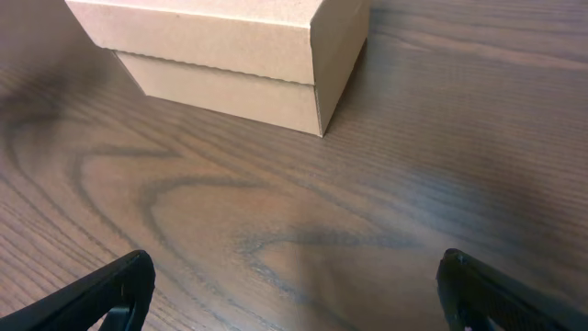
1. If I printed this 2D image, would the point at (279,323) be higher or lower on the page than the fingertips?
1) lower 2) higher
1
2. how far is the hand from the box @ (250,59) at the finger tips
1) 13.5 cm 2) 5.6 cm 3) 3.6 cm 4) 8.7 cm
1
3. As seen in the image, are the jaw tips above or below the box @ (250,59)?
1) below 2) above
1
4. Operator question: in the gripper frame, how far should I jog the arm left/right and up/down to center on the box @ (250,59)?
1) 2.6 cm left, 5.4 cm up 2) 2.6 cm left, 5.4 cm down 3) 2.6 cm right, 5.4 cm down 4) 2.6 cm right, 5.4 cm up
1
